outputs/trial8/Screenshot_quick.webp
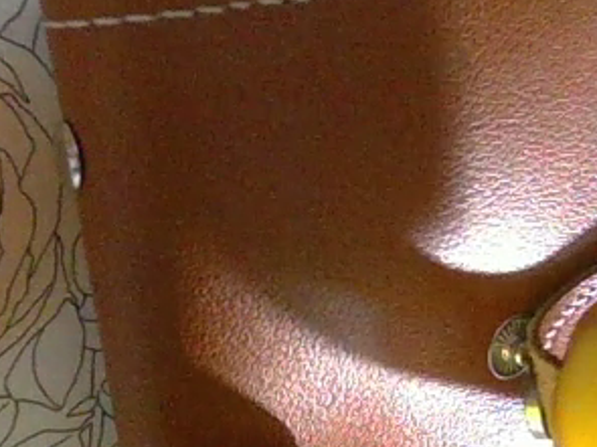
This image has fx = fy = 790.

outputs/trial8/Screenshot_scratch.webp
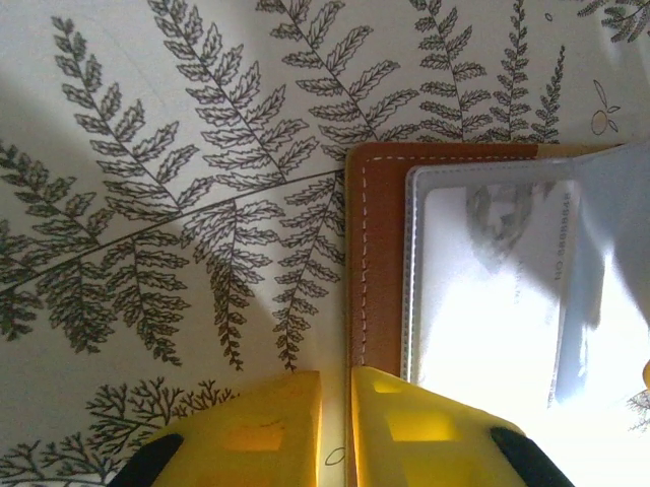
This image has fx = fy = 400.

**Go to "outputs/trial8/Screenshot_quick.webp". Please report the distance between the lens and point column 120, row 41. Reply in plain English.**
I'd estimate 0.072 m.

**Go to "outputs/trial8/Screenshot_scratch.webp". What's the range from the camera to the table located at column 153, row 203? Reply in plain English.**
That's 0.071 m.

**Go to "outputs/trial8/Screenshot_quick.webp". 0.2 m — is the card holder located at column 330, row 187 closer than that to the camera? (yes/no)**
Yes

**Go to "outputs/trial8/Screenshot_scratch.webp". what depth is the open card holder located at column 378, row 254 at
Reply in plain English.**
Depth: 0.091 m.

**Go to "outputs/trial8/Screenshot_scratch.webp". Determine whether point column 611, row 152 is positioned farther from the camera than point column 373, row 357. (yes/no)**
Yes

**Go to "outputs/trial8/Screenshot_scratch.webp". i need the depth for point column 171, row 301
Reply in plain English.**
It's 0.075 m away.

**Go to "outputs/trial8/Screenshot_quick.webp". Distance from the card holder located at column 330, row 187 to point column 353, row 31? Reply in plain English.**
It comes to 0.016 m.

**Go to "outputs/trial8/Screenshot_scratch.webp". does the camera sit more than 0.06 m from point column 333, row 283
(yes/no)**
Yes

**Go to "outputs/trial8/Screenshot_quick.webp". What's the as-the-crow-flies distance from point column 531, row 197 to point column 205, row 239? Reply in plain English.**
Best guess: 0.042 m.

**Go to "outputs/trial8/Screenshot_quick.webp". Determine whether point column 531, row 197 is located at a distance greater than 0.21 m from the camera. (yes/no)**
No

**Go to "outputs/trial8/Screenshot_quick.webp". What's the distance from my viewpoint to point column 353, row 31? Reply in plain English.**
Roughly 0.080 m.

